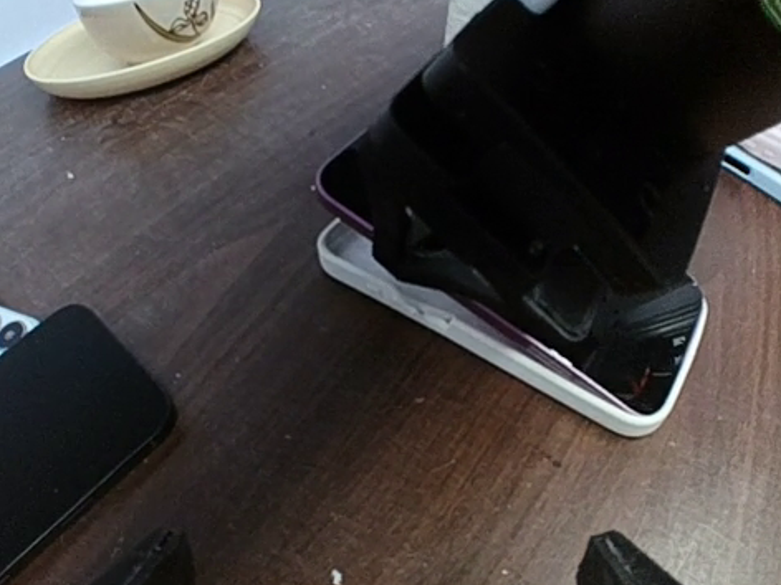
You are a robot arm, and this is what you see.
Query: Which border of the frame, right or left, lies furthest from the white mug?
Result: right
Query: Want the white mug closer to the image centre? Push it from which side, left or right?
Result: left
